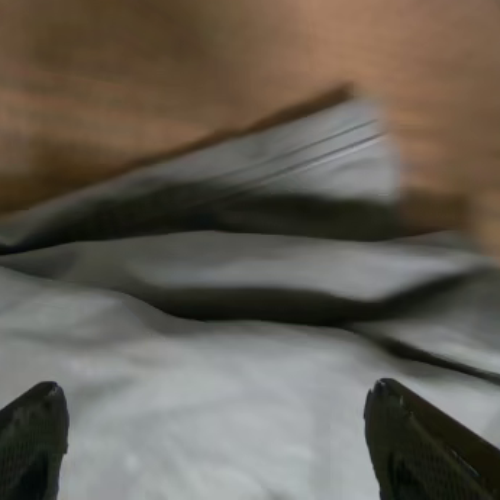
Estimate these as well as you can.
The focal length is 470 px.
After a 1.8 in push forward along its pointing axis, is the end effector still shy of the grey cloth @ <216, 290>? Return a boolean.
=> True
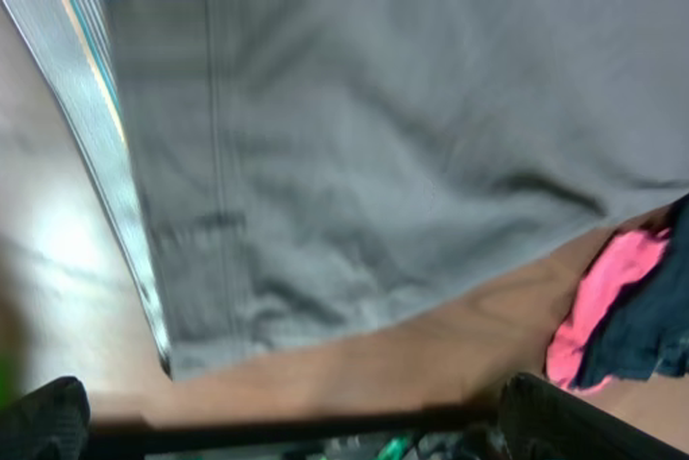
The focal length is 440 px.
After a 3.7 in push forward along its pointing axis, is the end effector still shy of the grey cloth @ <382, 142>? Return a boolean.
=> True
